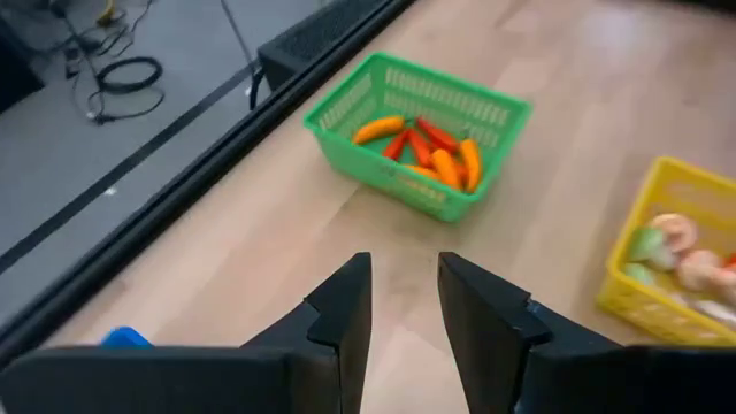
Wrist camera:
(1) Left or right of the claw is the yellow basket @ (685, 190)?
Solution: right
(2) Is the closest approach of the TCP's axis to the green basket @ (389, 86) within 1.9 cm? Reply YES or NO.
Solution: NO
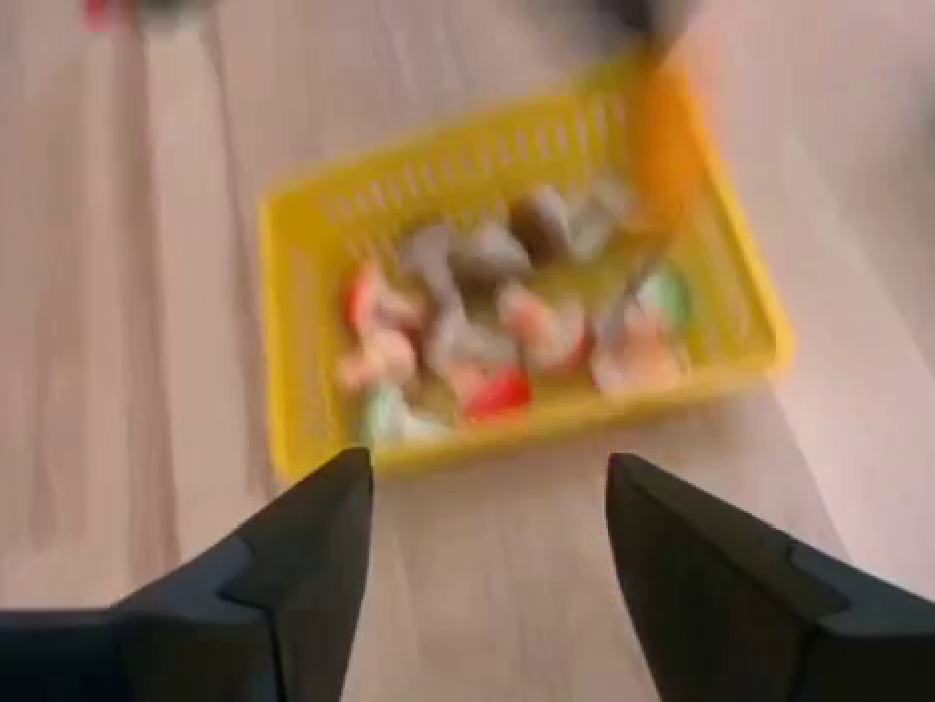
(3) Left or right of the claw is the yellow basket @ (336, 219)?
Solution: left
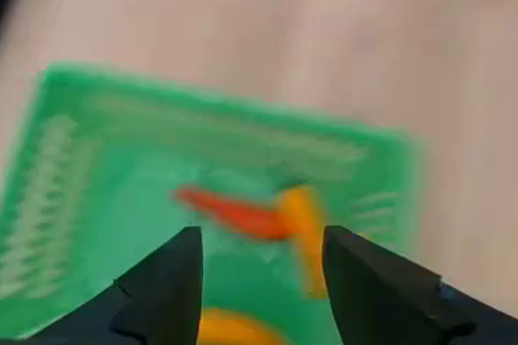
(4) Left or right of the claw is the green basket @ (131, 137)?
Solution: left
